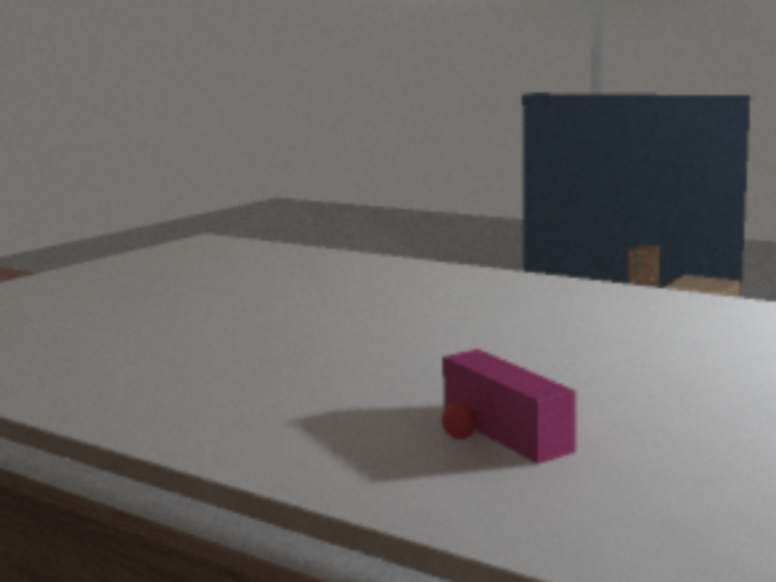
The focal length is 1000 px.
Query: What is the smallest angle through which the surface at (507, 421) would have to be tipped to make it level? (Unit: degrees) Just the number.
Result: 90
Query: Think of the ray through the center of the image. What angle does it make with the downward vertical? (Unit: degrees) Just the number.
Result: 76
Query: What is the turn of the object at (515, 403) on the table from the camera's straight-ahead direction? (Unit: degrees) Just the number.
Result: 29
